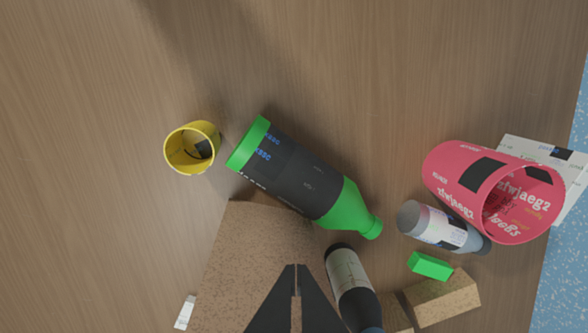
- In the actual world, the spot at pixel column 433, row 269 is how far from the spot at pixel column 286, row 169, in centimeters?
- 28.2 cm
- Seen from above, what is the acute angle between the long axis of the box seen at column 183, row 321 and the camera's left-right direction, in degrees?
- 64°
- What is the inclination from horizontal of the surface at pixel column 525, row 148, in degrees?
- 90°
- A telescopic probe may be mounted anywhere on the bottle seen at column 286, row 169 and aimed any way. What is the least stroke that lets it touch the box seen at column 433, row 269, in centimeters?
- 10.0 cm
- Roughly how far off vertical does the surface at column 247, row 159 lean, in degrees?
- 79°
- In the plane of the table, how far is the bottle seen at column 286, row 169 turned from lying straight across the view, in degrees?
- 37°
